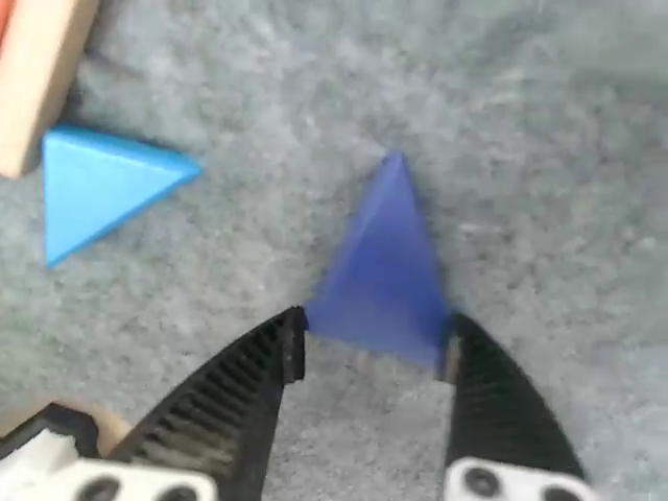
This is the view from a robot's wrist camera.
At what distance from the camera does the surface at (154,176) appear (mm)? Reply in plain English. The camera is 106 millimeters from the surface at (154,176).
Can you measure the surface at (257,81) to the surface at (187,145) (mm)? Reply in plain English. I get 22 millimeters.
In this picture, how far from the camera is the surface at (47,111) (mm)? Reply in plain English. The depth is 103 millimeters.
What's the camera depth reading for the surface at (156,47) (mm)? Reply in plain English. Maybe 101 millimeters.
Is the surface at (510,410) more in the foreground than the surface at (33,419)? Yes.
